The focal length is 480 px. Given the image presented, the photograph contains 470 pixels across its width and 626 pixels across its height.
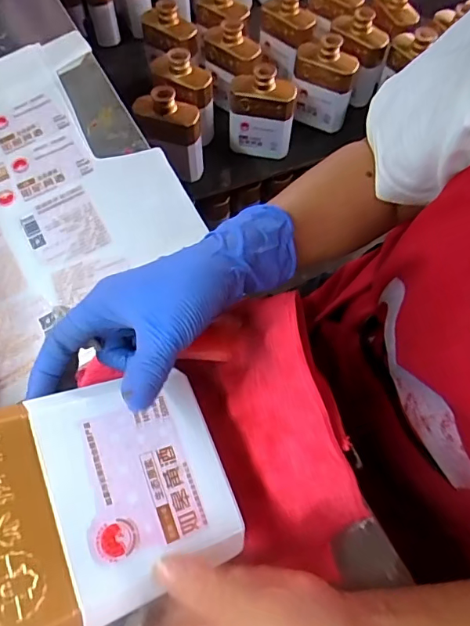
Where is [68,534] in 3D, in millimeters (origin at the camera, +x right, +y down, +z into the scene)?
(-75, 100, 216)

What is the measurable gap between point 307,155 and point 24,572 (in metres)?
0.859

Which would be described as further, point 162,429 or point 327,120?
point 327,120

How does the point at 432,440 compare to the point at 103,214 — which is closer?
the point at 432,440

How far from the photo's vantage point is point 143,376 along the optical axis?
238mm

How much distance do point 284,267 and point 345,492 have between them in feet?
0.493

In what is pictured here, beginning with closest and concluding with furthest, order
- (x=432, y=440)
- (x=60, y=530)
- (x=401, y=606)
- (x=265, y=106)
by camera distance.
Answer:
(x=60, y=530) → (x=401, y=606) → (x=432, y=440) → (x=265, y=106)

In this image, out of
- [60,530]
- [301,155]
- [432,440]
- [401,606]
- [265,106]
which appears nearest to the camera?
[60,530]

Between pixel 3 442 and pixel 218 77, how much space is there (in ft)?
2.814

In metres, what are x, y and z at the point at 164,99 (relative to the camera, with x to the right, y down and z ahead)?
(-0.112, -0.339, 0.764)

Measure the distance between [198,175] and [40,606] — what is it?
77.1 centimetres

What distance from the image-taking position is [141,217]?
445 mm

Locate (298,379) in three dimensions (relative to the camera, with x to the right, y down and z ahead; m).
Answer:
(0.041, 0.043, 0.308)

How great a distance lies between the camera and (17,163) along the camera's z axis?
1.561ft

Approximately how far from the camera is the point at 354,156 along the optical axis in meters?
0.375

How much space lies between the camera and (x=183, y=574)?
21.2 centimetres

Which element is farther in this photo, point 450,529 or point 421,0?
point 421,0

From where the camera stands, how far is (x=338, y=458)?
29.8cm

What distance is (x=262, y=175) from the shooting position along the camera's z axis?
900 millimetres

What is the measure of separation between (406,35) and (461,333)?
2.693ft

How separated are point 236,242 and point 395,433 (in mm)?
253

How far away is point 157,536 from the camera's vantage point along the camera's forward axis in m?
0.231

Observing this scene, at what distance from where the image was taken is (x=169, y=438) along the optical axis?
260 millimetres
